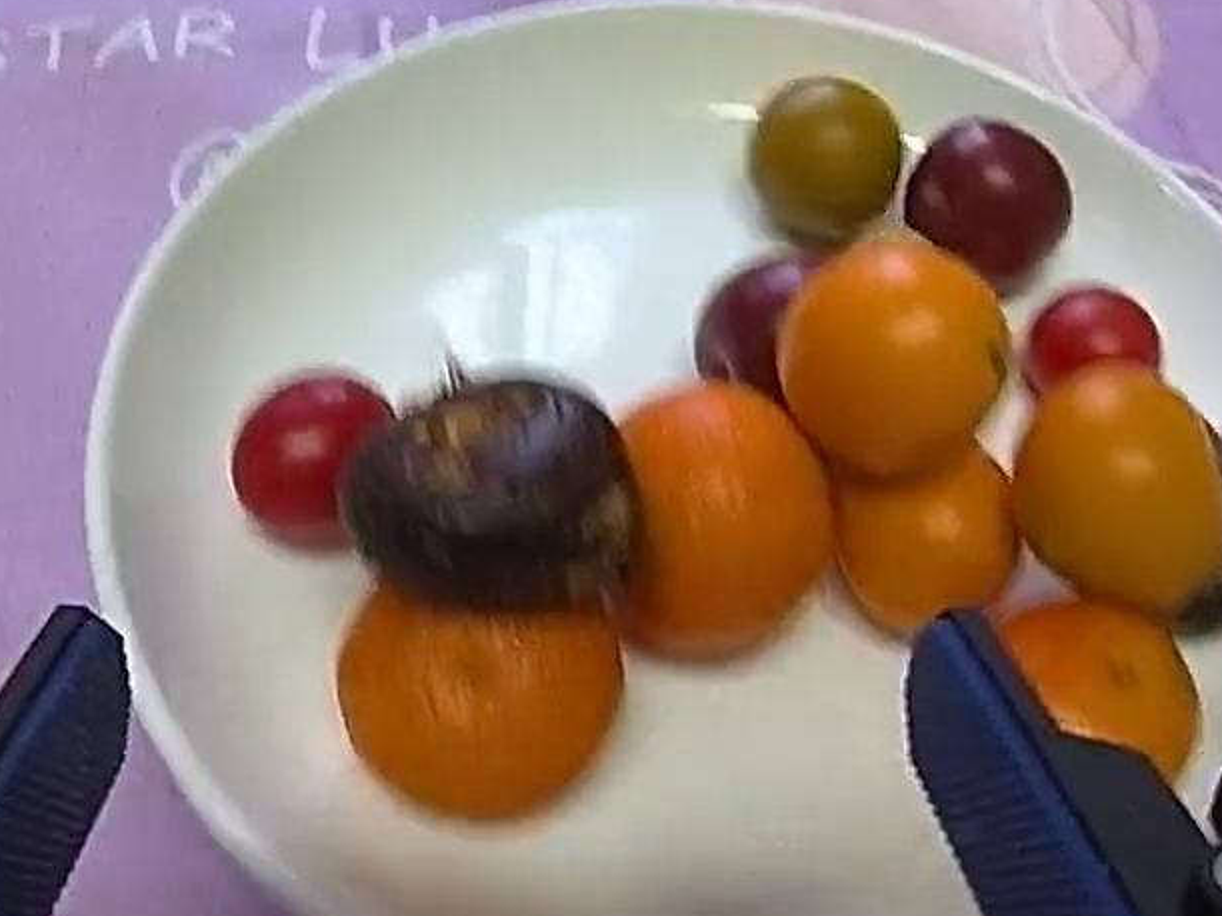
(1) teleop here, will the dark brown wrinkled fruit at 495,521 fit between the pads at 2 centimeters open? Return a boolean.
Solution: False
(2) What's farther from the viewpoint: the round white ceramic plate at 335,217 or the dark brown wrinkled fruit at 495,521? Tell me briefly.
Solution: That's the round white ceramic plate.
